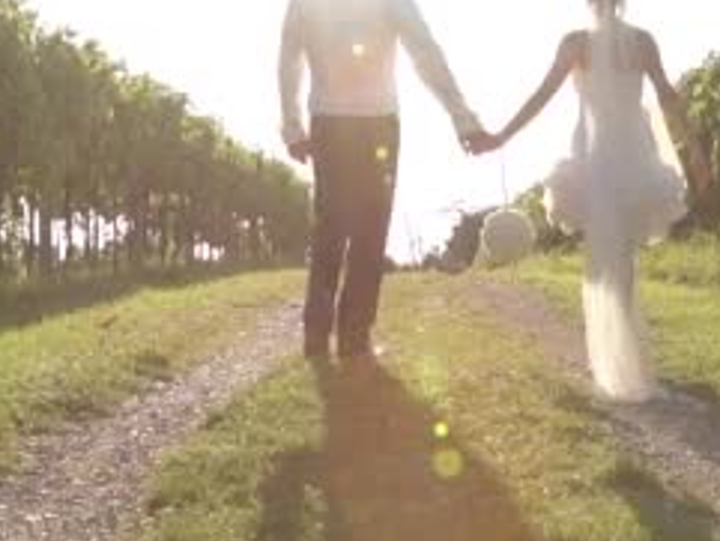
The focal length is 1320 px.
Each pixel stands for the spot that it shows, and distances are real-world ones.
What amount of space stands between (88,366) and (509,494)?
5312mm

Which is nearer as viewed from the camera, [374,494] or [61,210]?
[374,494]

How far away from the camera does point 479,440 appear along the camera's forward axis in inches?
268

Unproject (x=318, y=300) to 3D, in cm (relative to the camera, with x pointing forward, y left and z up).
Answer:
(827, 26, -19)

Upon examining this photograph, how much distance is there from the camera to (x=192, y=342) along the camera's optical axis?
12.9 m

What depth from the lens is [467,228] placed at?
439 inches

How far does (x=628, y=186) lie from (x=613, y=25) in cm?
97

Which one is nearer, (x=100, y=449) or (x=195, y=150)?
(x=100, y=449)

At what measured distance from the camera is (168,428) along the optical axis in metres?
7.99

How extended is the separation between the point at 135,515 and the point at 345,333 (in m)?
2.70

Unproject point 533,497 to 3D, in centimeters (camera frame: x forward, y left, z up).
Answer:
(554, -73, -95)

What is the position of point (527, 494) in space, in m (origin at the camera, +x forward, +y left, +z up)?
(5.59, -0.71, -0.95)

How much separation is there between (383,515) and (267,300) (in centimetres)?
1525

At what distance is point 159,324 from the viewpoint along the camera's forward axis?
14706 millimetres

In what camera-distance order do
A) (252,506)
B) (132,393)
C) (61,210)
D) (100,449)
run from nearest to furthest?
(252,506) → (100,449) → (132,393) → (61,210)

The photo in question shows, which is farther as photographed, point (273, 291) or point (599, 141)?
point (273, 291)

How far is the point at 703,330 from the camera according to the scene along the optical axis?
1347cm

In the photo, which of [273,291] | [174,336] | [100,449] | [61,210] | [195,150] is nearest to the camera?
[100,449]

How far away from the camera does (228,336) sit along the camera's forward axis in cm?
1384

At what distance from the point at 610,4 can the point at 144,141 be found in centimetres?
3423

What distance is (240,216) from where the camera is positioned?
71752mm

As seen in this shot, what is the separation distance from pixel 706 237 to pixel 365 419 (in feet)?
78.7

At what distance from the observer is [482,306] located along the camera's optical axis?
16.9 m
